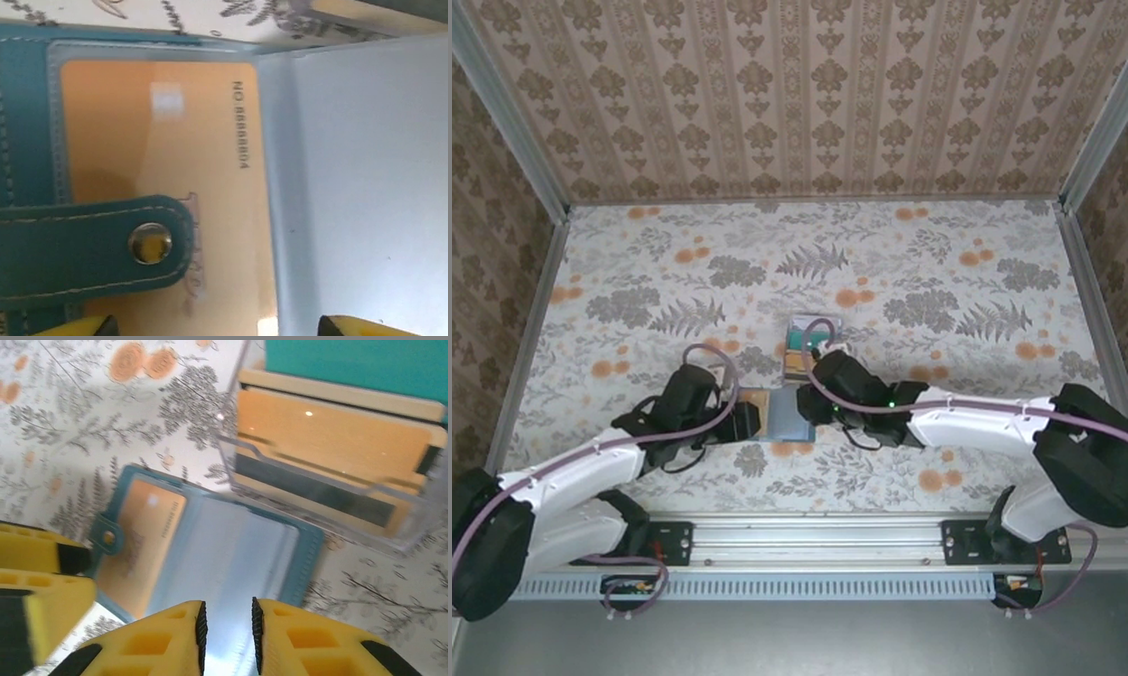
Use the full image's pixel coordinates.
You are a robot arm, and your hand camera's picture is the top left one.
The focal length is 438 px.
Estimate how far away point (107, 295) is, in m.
0.097
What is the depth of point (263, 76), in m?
0.131
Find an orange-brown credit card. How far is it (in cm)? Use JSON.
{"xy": [151, 154], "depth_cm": 11.3}
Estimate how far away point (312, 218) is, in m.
0.135
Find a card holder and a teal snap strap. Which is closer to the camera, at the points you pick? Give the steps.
Card holder: pixel (375, 187), depth ≈ 14.5 cm
Teal snap strap: pixel (73, 249), depth ≈ 9.4 cm
Comparison: 9.4 < 14.5
Closer to the camera: teal snap strap
